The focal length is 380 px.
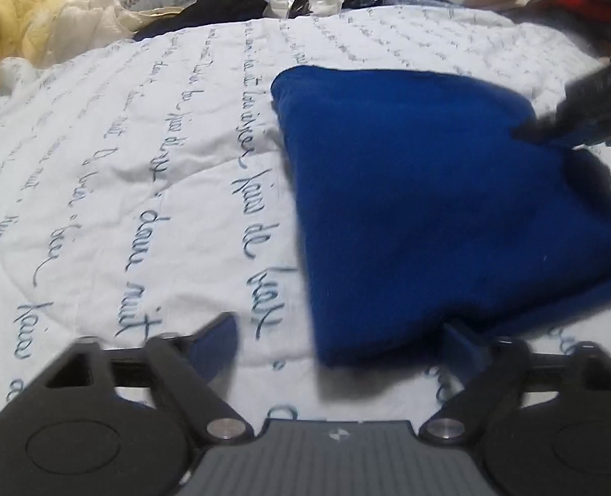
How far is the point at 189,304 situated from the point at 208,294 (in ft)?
0.033

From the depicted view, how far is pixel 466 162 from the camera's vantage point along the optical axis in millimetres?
194

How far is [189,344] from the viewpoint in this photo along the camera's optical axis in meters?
0.110

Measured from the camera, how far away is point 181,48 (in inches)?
21.14

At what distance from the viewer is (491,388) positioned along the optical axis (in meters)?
0.071

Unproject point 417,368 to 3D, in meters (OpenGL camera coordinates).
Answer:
(0.045, -0.050, -0.143)

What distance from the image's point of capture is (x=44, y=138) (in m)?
0.319

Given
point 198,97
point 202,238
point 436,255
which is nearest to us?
point 436,255

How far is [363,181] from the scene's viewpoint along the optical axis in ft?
0.622

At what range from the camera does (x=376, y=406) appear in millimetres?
132

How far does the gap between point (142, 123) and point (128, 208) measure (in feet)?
0.428

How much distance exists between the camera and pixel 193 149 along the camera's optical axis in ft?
0.871

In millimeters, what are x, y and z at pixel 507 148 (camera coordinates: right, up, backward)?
(127, 62, -206)

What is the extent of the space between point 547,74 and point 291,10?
61.9 cm

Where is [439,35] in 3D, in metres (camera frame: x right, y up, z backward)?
(0.253, 0.411, -0.606)

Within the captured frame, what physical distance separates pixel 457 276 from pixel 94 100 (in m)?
0.442

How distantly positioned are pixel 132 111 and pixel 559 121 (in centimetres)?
37.6

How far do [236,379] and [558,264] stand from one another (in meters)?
0.156

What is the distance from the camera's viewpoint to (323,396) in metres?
0.136

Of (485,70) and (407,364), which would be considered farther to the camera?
(485,70)

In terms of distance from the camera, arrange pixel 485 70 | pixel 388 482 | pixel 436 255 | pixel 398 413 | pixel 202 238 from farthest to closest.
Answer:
pixel 485 70 → pixel 202 238 → pixel 436 255 → pixel 398 413 → pixel 388 482

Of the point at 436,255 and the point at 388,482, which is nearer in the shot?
the point at 388,482

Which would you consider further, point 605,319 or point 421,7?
point 421,7
